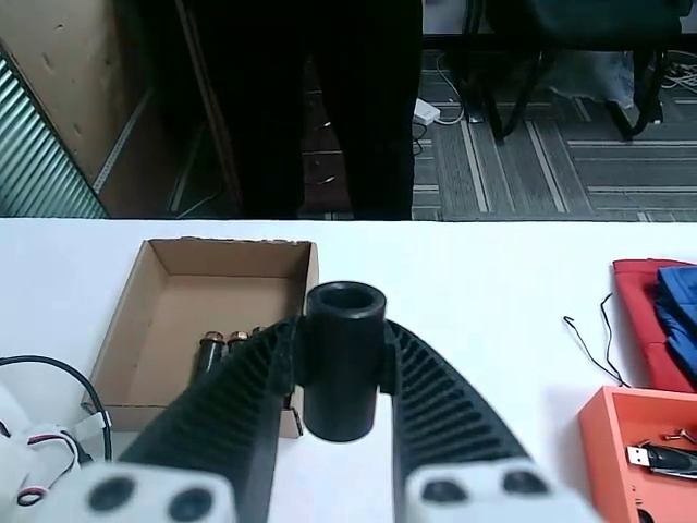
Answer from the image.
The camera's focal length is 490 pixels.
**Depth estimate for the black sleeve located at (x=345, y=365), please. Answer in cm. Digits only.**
13.7

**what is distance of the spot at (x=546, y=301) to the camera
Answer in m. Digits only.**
0.441

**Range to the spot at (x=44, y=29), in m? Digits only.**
1.061

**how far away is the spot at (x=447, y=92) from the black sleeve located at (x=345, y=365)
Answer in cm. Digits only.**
178.7

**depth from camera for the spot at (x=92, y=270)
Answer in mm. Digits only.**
477

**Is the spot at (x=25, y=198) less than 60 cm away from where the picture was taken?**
no

